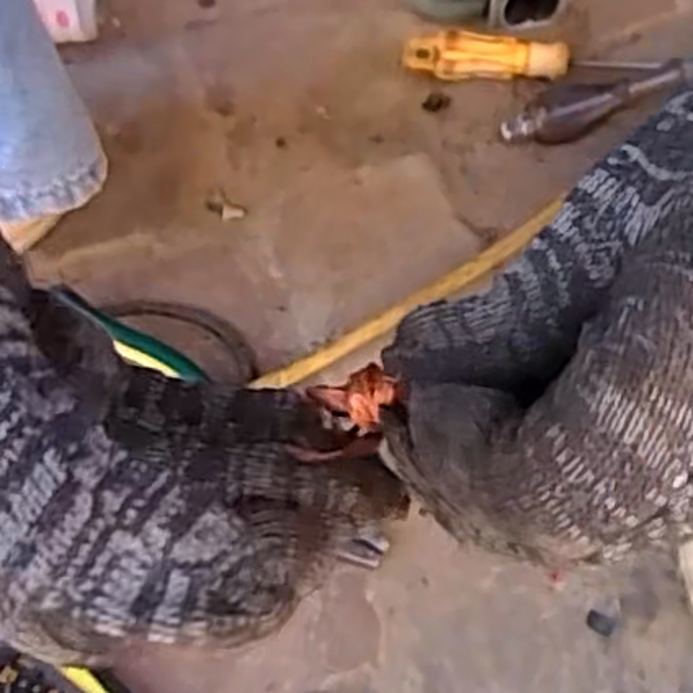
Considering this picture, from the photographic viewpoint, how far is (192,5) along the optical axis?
63.6 cm

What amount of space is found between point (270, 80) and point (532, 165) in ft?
0.543

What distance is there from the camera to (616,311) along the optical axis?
16.6 centimetres

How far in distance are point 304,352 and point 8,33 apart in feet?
0.711

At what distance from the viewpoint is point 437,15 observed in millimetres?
634

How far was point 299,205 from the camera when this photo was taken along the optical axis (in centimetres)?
54.3

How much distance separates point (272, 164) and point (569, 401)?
421mm

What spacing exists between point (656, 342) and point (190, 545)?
0.263 feet

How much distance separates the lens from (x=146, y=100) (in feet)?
1.914

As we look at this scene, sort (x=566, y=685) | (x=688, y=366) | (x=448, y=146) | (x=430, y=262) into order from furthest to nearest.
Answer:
(x=448, y=146), (x=430, y=262), (x=566, y=685), (x=688, y=366)

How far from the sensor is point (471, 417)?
0.593ft

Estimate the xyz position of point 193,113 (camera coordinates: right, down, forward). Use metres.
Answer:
(-0.089, -0.136, 0.581)

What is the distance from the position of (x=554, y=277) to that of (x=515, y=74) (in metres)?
0.421

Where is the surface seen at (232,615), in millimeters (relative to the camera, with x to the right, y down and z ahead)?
(-17, 41, 155)

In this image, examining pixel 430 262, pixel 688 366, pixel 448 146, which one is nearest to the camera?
pixel 688 366

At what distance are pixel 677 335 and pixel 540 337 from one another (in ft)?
0.153

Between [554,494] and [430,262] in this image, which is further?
[430,262]

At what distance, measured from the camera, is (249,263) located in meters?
0.521

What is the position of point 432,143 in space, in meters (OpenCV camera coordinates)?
(0.049, -0.117, 0.569)

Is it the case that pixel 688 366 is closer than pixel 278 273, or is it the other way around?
pixel 688 366

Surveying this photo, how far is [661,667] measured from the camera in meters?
0.407

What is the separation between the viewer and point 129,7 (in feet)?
2.072
